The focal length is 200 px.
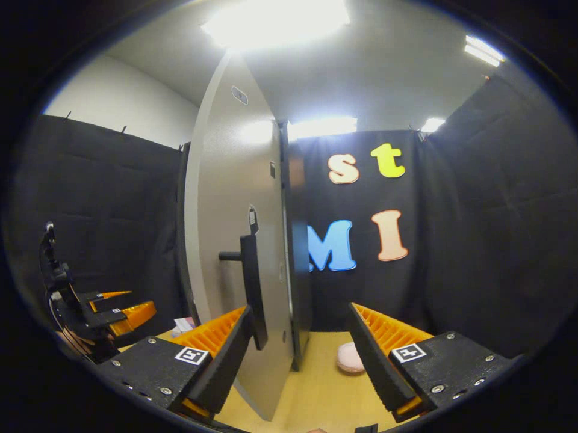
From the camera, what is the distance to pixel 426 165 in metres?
0.835

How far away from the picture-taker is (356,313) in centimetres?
12.2

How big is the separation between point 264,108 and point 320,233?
2.444 feet

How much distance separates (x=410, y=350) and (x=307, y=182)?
1.053 metres

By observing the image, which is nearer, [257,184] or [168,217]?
[257,184]

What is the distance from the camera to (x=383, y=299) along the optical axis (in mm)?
796

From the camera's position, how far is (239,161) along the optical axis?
0.804ft

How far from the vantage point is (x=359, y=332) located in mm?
103

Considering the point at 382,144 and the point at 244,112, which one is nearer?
the point at 244,112

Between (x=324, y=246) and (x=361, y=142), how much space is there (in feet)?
2.457

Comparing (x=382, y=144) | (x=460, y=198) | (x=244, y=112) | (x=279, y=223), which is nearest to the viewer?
(x=244, y=112)

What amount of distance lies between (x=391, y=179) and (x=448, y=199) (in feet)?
1.145

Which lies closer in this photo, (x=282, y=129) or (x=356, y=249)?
(x=282, y=129)

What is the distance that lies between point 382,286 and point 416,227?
0.385 meters

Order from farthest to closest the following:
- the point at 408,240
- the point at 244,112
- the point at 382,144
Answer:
1. the point at 382,144
2. the point at 408,240
3. the point at 244,112

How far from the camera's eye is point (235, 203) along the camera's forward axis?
0.228m

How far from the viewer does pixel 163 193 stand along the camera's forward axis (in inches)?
45.71

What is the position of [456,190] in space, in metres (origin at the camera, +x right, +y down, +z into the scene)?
(0.754, -0.143, 0.613)

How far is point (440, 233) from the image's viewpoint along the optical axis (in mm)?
704

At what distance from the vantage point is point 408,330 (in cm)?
7.9

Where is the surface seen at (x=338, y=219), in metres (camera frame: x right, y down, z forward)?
(0.257, 0.019, 0.967)

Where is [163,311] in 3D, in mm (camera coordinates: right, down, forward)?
(-846, 700, 920)

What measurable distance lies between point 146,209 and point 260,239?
3.816ft
